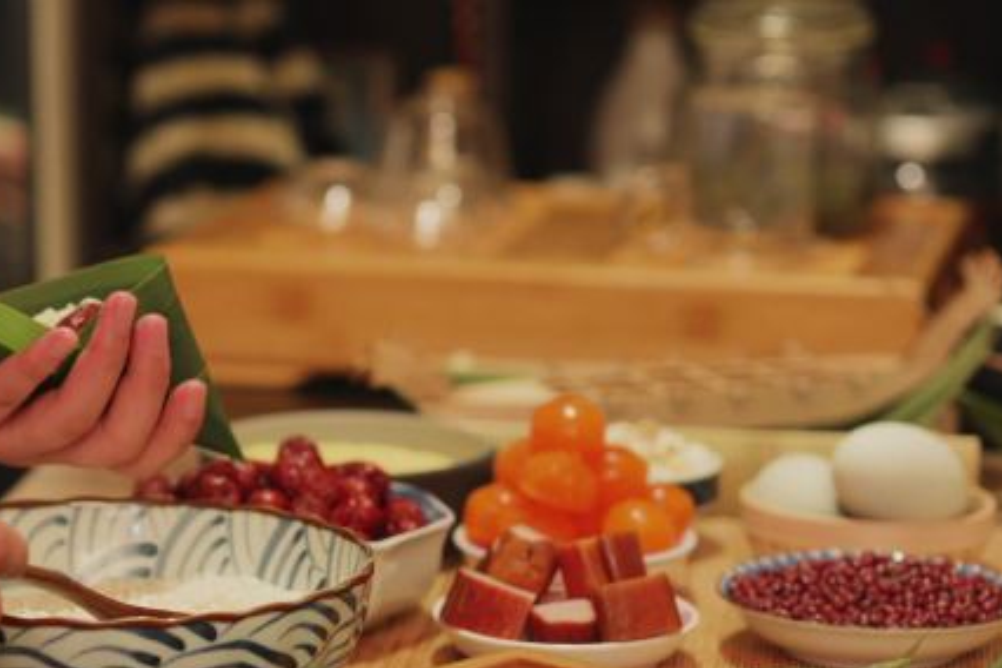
(1) How long would the dark bowl of red dates seen at (335, 504) be if I held it up to a ruler? Use meters. Leave out the unit.
Solution: 0.15
(2) As seen in the photo, which lies farther from the camera: the blue and white ceramic bowl seen at (158, 650) or the plate of meat cubes seen at (568, 603)?
Solution: plate of meat cubes
(3) From where this photo was taken, how far away is the dark bowl of red dates seen at (335, 504)? Use meters. Leave out the unit.
Solution: 1.72
